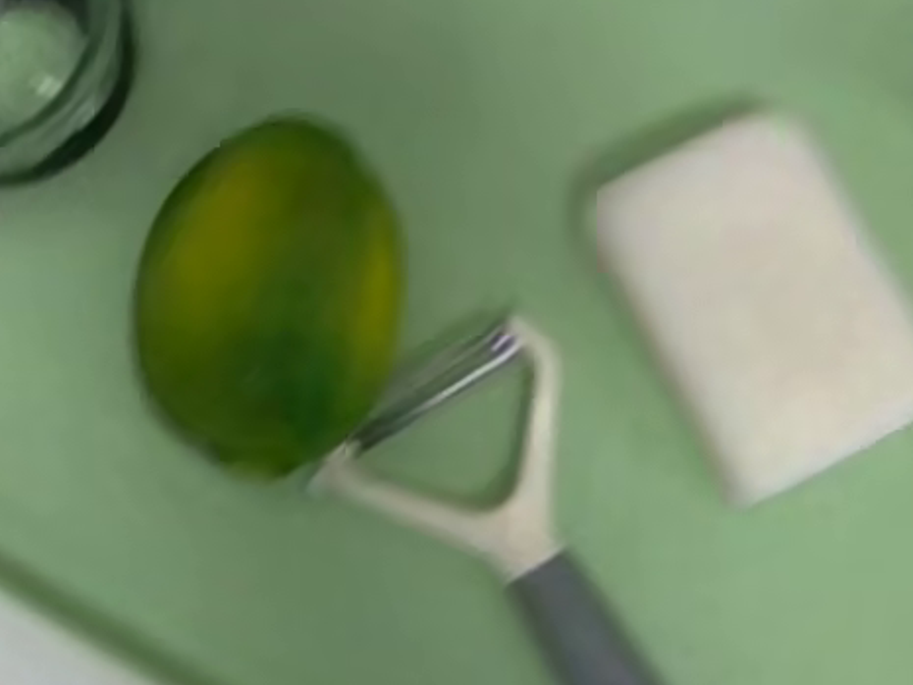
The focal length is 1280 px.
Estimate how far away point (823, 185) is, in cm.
31.6
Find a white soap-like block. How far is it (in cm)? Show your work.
Position in the image: (778, 320)
Opposite edges: (685, 146), (848, 453)
Size in the image = sqrt((848 - 685)**2 + (453 - 146)**2) = 348 px
Physical size ~ 8.4 cm
Depth = focal length * physical size / size in the image = 1280 * 8.4 / 348 = 30.9 cm
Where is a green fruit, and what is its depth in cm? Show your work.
Position in the image: (271, 277)
Opposite edges: (268, 122), (268, 475)
Size in the image = 475 - 122 = 353 px
Physical size ~ 8.3 cm
Depth = focal length * physical size / size in the image = 1280 * 8.3 / 353 = 30.1 cm
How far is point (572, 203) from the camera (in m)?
0.346
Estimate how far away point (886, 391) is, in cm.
30.6
